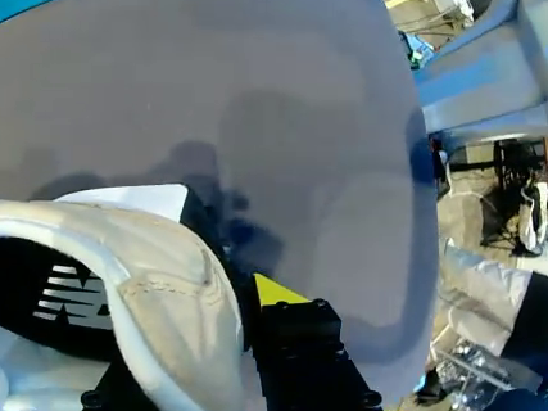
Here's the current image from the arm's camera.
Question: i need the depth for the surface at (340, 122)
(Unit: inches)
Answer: 16.4in

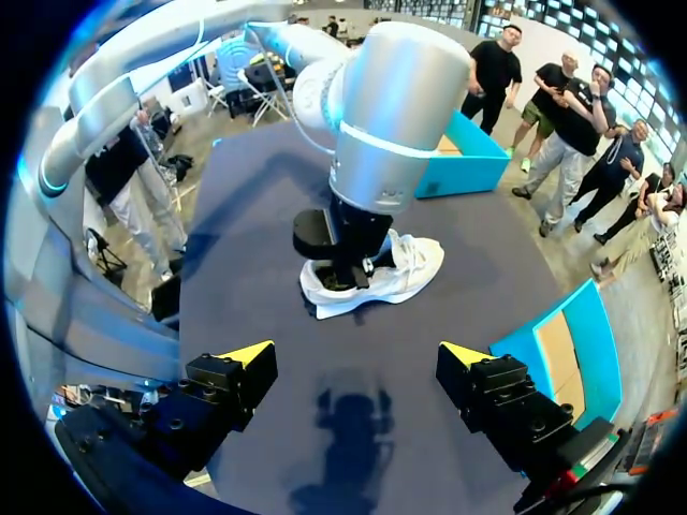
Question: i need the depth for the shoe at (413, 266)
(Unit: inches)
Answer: 15.6in

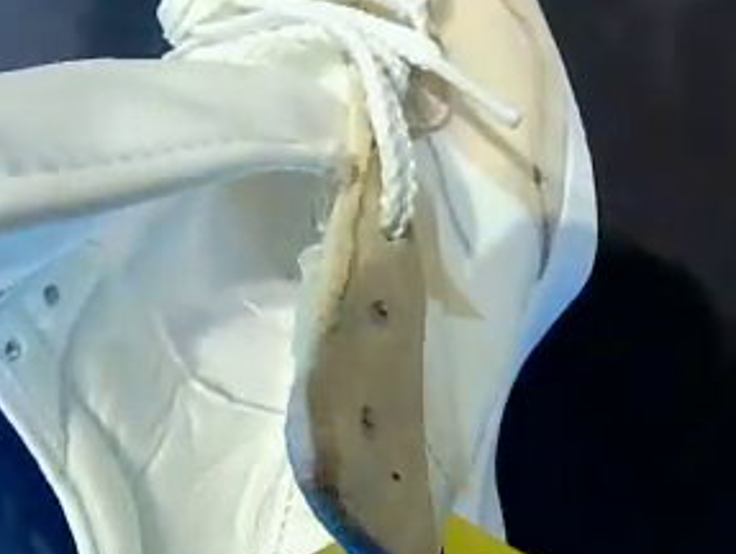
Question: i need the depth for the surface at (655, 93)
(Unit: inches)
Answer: 7.1in

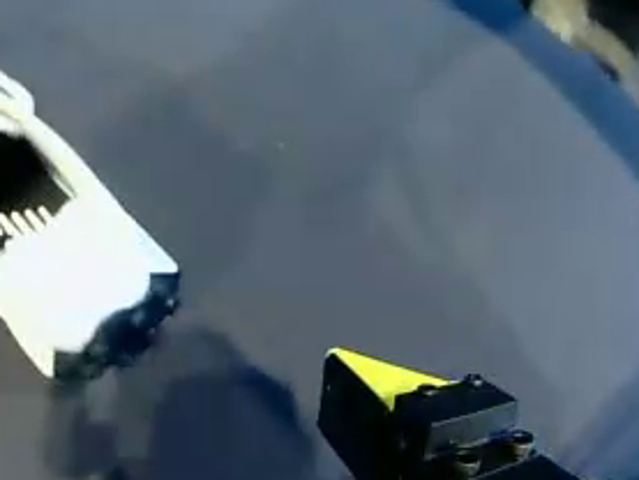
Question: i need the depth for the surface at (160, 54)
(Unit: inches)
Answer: 12.0in

